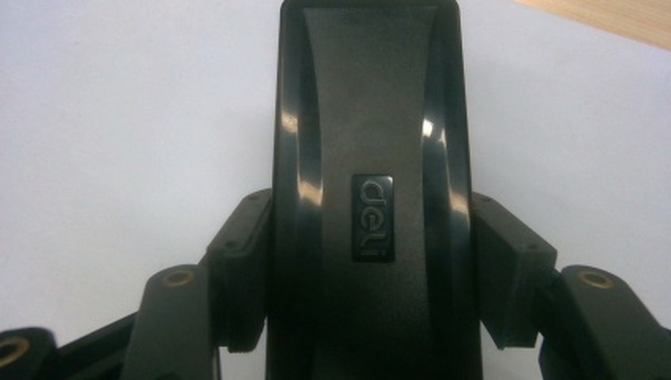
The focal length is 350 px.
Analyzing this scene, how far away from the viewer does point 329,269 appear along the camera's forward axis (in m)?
0.077

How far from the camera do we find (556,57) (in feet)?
0.555

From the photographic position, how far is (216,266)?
0.064 m

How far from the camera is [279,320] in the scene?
7.7 centimetres

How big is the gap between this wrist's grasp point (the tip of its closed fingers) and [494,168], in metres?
0.078

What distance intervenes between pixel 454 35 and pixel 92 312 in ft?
0.576

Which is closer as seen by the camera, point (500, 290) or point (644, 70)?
point (500, 290)

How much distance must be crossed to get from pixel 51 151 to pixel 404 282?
19.5cm

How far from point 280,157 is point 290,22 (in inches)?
1.31

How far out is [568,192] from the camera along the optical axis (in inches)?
5.85

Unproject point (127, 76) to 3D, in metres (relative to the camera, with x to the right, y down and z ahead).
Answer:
(-0.114, -0.062, 0.187)

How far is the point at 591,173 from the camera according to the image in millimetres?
150

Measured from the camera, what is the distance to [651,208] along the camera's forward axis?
0.473ft

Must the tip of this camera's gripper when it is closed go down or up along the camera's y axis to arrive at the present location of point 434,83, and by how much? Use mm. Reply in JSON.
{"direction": "up", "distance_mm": 31}

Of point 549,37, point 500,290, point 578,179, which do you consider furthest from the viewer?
point 549,37

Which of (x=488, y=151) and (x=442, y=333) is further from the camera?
(x=488, y=151)

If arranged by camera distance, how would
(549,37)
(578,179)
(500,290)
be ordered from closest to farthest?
(500,290) → (578,179) → (549,37)

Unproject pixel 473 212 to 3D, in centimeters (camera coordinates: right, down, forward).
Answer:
(3.1, 0.5, 7.7)

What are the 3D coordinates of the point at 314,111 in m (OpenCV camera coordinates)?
(-0.005, -0.018, 0.081)

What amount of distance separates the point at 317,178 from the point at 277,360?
0.042m

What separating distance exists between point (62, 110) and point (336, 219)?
18.8cm

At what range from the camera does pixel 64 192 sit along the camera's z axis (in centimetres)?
16.9

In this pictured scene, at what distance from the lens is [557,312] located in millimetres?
60

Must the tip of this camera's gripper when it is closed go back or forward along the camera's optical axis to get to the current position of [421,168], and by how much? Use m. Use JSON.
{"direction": "back", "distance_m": 0.035}

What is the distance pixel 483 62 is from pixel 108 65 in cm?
20.2

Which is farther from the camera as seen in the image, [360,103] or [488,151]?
[488,151]

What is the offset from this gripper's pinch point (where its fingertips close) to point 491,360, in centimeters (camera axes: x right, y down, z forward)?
(4.9, 5.6, 1.4)
